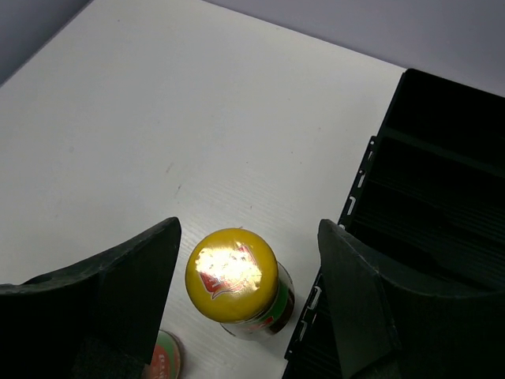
(1) 0.05 m: is the yellow cap wider than that? Answer yes or no.
Solution: no
(2) From this vantage point, how far off is the yellow cap in meters?
Solution: 0.102
